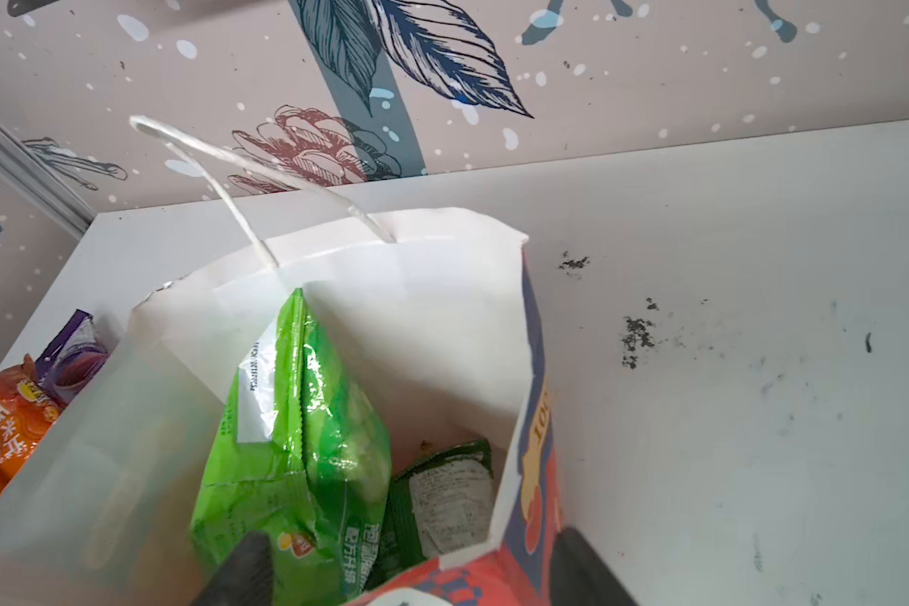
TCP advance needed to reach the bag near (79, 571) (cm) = 7.4
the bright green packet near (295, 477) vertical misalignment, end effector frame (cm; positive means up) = -9.6
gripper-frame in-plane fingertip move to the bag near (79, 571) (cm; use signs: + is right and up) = [-14.3, -11.6]
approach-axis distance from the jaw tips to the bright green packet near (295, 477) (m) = 0.103
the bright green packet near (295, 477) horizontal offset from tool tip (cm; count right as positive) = -5.2
